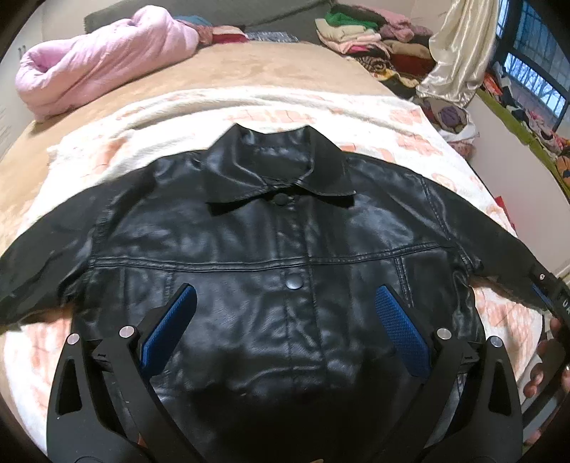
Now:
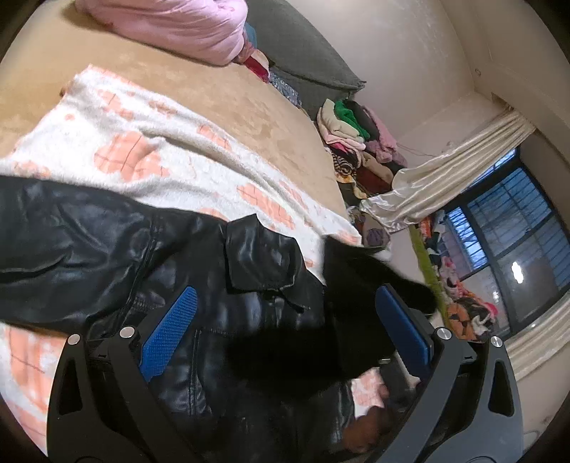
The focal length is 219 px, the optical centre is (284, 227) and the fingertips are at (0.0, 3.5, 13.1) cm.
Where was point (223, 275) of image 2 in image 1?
[204, 199]
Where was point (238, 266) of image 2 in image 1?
[222, 180]
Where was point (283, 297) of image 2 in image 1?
[308, 193]
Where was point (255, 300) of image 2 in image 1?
[258, 210]
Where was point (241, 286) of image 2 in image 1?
[230, 198]
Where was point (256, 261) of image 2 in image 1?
[247, 166]
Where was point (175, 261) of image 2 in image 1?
[141, 207]
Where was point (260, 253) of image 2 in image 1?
[254, 157]
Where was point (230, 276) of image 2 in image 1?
[213, 195]
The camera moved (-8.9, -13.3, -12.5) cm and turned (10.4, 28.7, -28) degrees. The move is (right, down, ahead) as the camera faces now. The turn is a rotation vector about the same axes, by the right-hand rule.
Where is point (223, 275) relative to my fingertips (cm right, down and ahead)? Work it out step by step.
Match in image 1: (204, 199)
Lens distortion: small
With the camera's turn undone = (204, 199) rotated by (-10.4, -28.7, 28) degrees = (71, 156)
Shift in x = 71 - 223 = -152 px
Pixels from centre = 71 - 284 = -213 px
Depth = (focal length × move right - pixels from centre × move ahead) / shift = (219 × (-8.9) - (-213) × (-12.5)) / (-152) = (-1949.1 - 2662.5) / (-152) = -4611.6 / (-152) = 30.3 cm
Right of the camera ≈ -8.8 cm
Down from the camera ≈ 6.9 cm
Offset = (right, down, depth) - fingertips = (-8.8, 6.9, 30.3) - (0.0, 3.5, 13.1) = (-8.8, 3.4, 17.2) cm
If I closed now, would that point be between the fingertips? no
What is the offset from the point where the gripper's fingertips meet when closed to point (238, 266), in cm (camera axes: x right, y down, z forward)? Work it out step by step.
Match in image 1: (222, 180)
Lens distortion: small
With the camera's turn undone = (222, 180) rotated by (-10.4, -28.7, 28) degrees = (113, 152)
Shift in x = 113 - 238 = -125 px
Pixels from centre = 113 - 284 = -171 px
Depth = (focal length × move right - pixels from centre × move ahead) / shift = (219 × (-8.9) - (-171) × (-12.5)) / (-125) = (-1949.1 - 2137.5) / (-125) = -4086.6 / (-125) = 32.7 cm
Right of the camera ≈ -7.0 cm
Down from the camera ≈ 6.0 cm
Offset = (right, down, depth) - fingertips = (-7.0, 6.0, 32.7) - (0.0, 3.5, 13.1) = (-7.0, 2.5, 19.6) cm
If I closed now, would that point be between the fingertips? no
